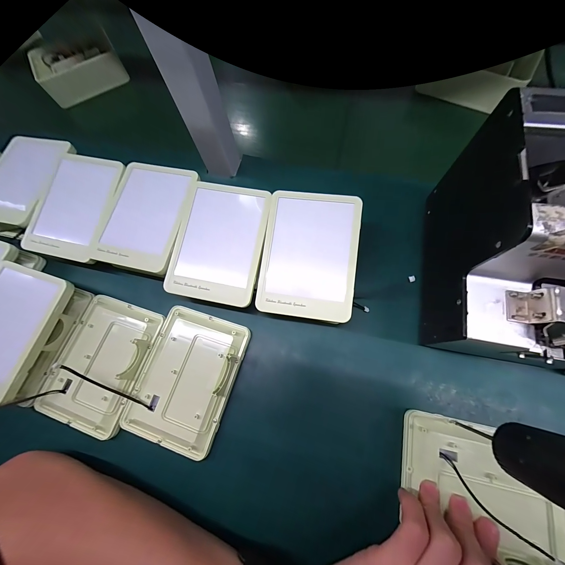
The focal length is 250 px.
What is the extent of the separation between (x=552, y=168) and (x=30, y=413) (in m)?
0.55

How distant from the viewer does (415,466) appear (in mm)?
227

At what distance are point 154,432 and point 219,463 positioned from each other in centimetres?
7.3

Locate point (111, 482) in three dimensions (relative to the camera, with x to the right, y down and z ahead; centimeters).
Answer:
(-18.0, 21.0, 26.4)

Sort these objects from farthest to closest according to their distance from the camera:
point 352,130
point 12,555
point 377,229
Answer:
1. point 352,130
2. point 377,229
3. point 12,555

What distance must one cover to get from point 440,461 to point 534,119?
0.907ft

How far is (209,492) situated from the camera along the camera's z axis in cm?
24.3

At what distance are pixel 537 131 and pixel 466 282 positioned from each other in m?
0.11

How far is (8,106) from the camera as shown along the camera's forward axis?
43.4 centimetres

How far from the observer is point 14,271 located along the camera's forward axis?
0.31 meters

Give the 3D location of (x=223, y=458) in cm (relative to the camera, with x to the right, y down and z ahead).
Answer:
(-5.9, 17.7, 25.2)

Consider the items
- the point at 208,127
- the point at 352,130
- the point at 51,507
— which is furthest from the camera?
the point at 352,130

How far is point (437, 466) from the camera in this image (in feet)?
0.73

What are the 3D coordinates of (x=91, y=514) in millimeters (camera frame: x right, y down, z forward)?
(-177, 215, 231)

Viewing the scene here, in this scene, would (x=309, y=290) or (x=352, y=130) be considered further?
(x=352, y=130)

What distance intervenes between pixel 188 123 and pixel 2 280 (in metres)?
0.29

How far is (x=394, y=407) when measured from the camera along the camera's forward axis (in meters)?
0.27

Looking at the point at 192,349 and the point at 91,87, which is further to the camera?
the point at 91,87

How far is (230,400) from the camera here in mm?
270

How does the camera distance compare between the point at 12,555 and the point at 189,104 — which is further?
the point at 189,104

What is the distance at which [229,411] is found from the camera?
0.27 meters

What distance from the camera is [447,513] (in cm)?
20.8
